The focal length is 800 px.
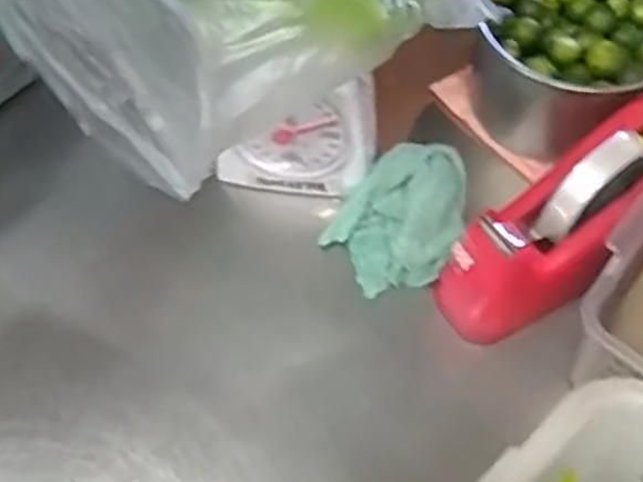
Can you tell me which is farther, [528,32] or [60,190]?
[60,190]

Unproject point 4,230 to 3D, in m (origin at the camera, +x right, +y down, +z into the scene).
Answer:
(-0.301, -0.012, 0.756)

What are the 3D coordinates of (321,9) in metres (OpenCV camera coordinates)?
(0.000, -0.127, 0.422)

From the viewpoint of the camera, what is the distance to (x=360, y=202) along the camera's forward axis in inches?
24.15

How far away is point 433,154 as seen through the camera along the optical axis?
609 mm

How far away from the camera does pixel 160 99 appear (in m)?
0.404

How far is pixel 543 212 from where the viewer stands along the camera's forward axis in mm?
533

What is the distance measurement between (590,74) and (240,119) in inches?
11.21

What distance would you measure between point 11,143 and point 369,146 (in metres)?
0.336

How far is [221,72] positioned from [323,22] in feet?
0.205

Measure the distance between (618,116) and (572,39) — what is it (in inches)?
2.74

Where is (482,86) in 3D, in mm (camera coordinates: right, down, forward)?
(139, -136, 683)

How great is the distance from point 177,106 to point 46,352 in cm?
33.0

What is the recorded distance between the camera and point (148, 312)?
665 mm

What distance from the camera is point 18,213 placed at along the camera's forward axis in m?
0.760

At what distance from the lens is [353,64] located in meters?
0.458

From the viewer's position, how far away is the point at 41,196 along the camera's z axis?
2.530 ft

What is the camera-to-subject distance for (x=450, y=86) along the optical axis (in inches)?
26.66

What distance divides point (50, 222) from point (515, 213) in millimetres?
463
